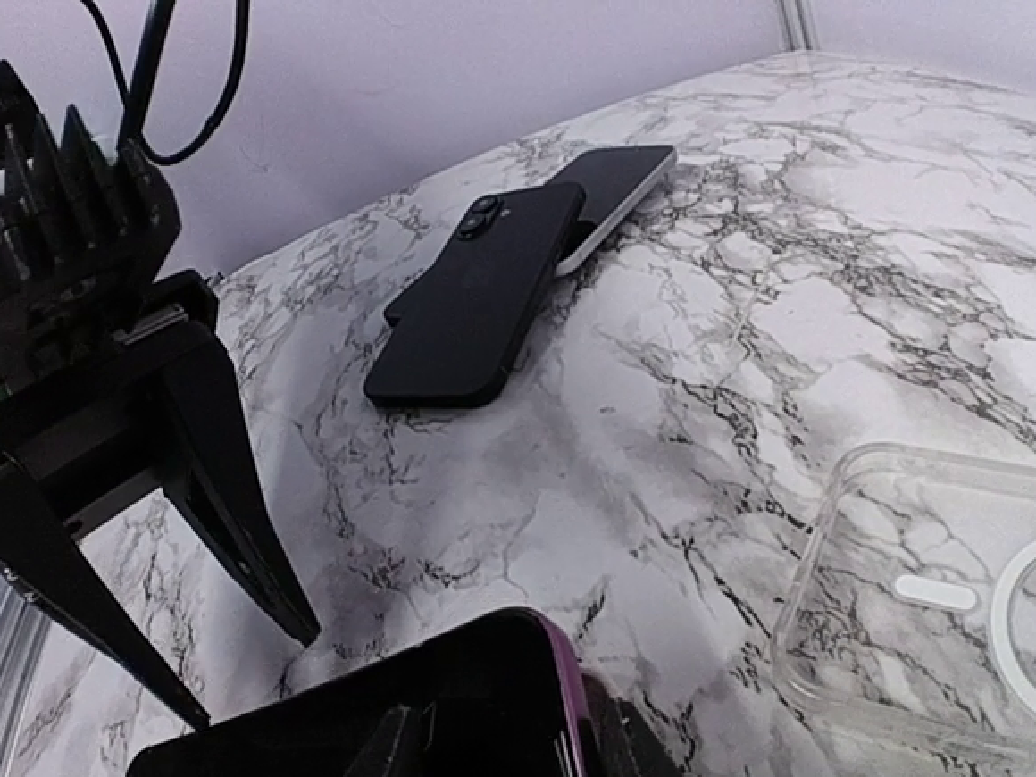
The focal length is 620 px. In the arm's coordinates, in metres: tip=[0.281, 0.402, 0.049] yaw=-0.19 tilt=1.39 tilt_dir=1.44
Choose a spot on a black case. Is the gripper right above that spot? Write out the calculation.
Black case: pixel (451, 356)
Going straight down, the gripper lands at: (511, 736)
Gap right in the picture ~ -0.031 m
Gap up in the picture ~ 0.177 m
Picture right, in the arm's axes = (cos(yaw), sin(yaw)) = (cos(-0.19), sin(-0.19)) = (0.982, -0.189)
Picture up, in the arm's axes = (-sin(yaw), cos(yaw)) = (0.189, 0.982)
Move = gap right * picture right + gap up * picture up = -0.031 * (0.982, -0.189) + 0.177 * (0.189, 0.982) = (0.003, 0.180) m
New position = tip + move = (0.281, 0.402) + (0.003, 0.180) = (0.284, 0.582) m
Distance to move = sqrt(0.003**2 + 0.180**2) = 0.180 m
Lined up (within 0.02 m)? 0.180 >= 0.02, so no
